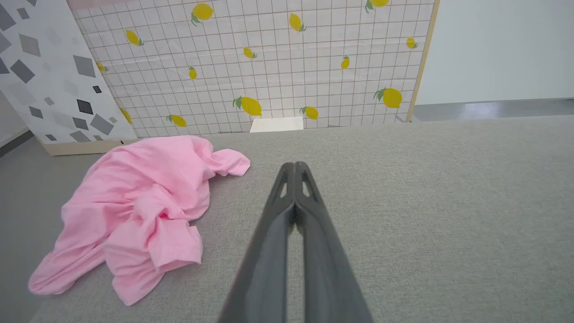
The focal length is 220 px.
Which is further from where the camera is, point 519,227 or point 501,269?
point 519,227

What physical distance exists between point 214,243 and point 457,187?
31.0 cm

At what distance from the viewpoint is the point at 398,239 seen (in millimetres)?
228

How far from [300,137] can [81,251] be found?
35.0 centimetres

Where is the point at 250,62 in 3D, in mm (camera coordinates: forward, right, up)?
(825, -131, 341)

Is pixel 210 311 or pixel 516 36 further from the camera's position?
pixel 516 36

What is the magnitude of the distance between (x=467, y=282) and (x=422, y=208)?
0.085 meters

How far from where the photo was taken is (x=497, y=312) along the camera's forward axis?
0.554ft

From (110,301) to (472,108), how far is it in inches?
58.59

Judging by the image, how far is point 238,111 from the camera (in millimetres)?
948

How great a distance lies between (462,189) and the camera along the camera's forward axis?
272 mm

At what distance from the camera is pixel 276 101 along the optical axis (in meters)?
0.916

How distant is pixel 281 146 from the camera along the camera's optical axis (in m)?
0.397

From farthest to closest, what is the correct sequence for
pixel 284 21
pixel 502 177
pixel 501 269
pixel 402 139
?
pixel 284 21
pixel 402 139
pixel 502 177
pixel 501 269

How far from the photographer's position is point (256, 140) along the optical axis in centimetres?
42.8

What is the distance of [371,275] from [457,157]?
242 millimetres

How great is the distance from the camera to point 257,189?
310 millimetres

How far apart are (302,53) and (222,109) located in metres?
0.406

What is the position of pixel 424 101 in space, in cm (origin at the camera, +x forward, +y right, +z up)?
(107.4, 69.4, 25.7)

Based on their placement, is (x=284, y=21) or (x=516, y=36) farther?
(x=516, y=36)

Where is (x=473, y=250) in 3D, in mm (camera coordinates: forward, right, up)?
(209, 188, -98)

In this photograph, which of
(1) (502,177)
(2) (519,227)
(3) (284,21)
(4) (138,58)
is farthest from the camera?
(4) (138,58)

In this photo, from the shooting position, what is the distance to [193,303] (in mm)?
200
